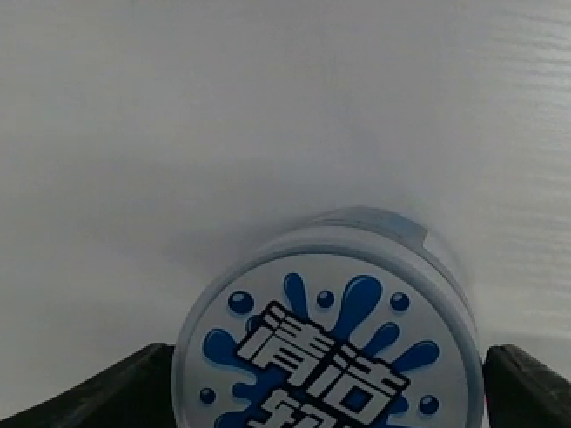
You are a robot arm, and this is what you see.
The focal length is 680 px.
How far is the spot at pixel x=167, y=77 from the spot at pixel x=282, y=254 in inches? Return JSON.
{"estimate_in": 3.8}
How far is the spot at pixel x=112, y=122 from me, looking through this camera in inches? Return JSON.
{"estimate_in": 8.5}
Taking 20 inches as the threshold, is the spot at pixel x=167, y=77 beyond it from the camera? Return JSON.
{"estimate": false}
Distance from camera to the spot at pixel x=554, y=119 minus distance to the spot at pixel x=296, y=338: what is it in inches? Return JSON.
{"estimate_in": 2.0}
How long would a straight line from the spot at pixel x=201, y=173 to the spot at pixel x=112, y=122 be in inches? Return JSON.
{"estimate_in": 1.2}
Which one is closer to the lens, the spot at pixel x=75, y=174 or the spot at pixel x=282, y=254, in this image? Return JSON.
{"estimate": "spot at pixel x=282, y=254"}
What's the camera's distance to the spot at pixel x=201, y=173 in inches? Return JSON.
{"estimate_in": 8.3}
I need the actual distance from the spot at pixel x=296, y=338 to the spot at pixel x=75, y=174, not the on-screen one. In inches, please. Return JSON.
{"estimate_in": 4.5}
